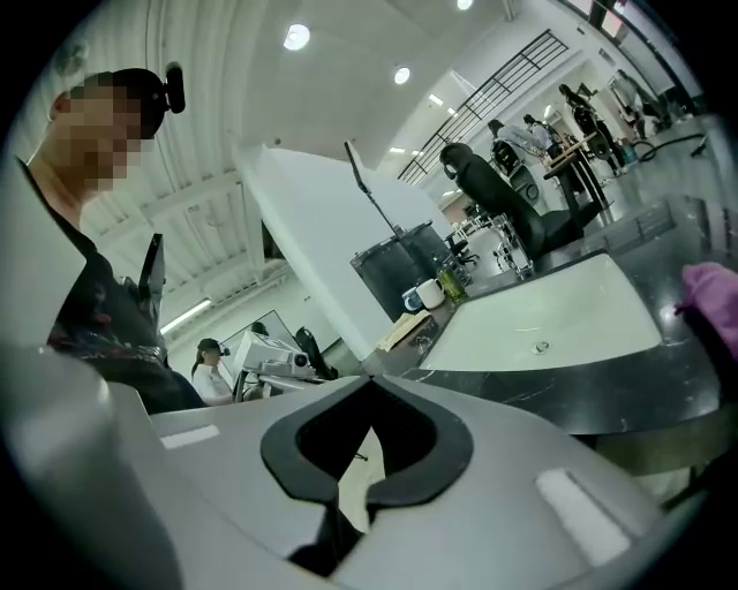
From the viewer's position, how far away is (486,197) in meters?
0.825

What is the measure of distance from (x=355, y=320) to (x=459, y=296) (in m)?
0.637

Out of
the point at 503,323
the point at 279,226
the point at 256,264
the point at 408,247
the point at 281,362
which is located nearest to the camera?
the point at 281,362

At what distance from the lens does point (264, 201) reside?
105.6cm

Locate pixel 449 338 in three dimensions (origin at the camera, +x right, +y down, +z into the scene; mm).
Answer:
(198, 119, 415)

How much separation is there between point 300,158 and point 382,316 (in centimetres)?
293.9

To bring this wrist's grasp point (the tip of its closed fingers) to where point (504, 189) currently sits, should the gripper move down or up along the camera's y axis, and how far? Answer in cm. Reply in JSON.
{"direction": "up", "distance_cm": 54.0}

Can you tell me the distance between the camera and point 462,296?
56.9 centimetres

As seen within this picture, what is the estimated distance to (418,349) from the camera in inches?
17.78

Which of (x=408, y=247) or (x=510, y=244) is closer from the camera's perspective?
(x=510, y=244)

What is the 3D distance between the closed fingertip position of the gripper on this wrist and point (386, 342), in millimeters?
502

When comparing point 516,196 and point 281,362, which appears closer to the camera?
point 281,362

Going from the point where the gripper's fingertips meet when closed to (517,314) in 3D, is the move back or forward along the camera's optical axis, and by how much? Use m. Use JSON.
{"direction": "forward", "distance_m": 0.204}

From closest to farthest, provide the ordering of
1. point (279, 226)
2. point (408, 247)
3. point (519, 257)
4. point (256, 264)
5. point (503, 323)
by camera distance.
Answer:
point (503, 323)
point (519, 257)
point (279, 226)
point (408, 247)
point (256, 264)

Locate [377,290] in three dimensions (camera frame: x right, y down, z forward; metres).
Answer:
(0.054, -0.003, 1.452)

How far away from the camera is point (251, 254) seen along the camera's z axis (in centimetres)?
248.7

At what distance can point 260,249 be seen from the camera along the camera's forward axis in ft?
8.344

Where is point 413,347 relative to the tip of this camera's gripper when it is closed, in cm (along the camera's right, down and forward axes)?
(12.8, 10.8, 37.3)

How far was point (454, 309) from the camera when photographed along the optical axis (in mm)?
533

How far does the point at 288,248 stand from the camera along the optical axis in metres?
1.123

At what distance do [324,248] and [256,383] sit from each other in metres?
1.030

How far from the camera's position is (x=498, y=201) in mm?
753

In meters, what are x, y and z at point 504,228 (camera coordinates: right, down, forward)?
(0.362, -0.170, 0.393)

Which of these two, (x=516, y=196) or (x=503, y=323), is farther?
(x=516, y=196)

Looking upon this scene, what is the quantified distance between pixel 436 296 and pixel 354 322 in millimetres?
551

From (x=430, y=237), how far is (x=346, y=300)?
1519mm

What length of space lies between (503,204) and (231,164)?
2.310 meters
